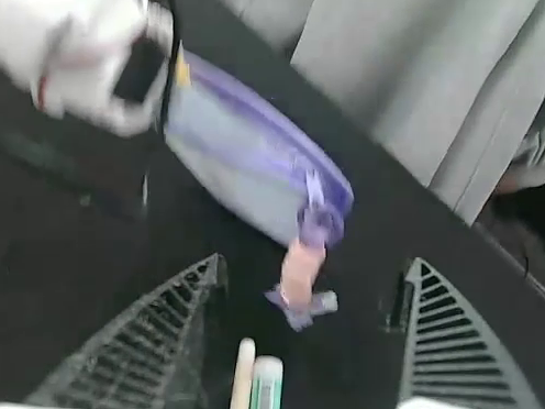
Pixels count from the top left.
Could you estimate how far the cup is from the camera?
Not in frame.
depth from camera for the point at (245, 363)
About 0.337 m.
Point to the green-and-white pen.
(266, 407)
